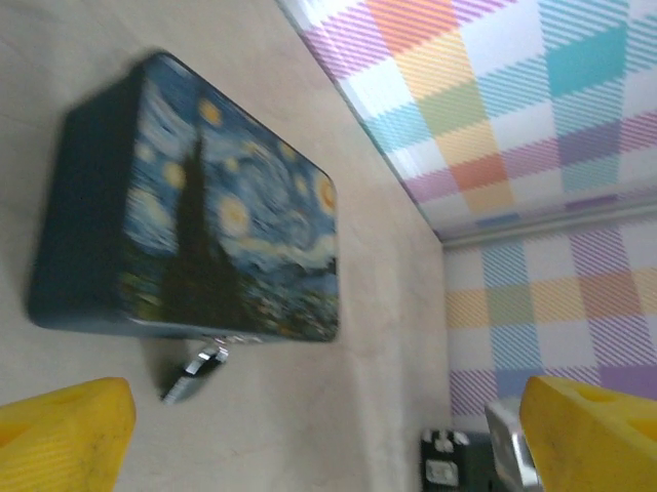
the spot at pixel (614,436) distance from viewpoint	6.5cm
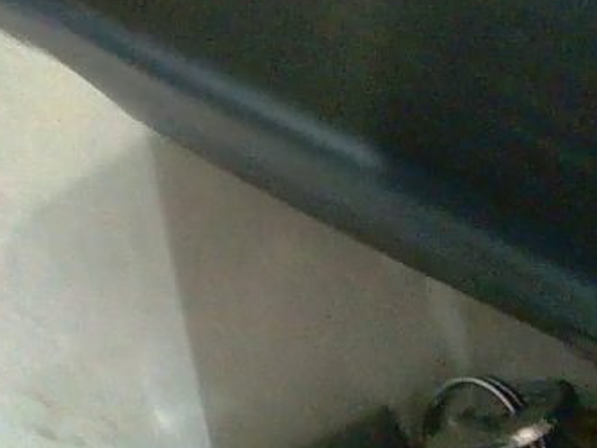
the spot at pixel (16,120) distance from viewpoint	11.2cm
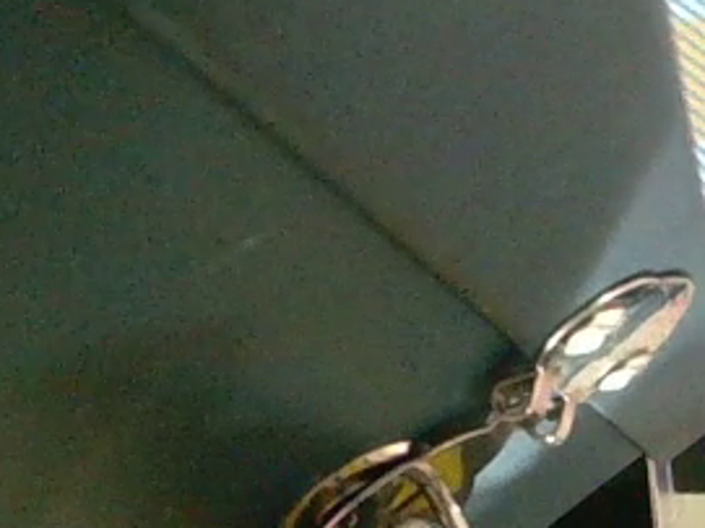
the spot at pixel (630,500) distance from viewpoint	18.0cm
